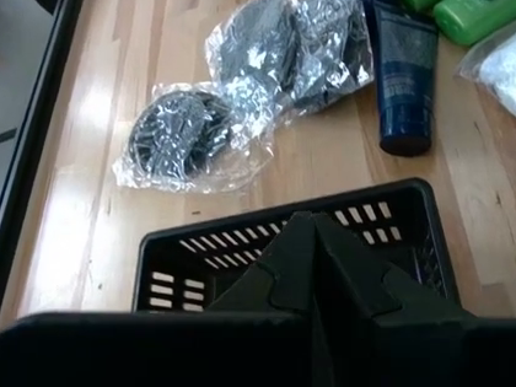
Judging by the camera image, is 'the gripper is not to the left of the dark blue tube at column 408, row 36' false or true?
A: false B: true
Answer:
A
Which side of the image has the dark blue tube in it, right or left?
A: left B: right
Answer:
B
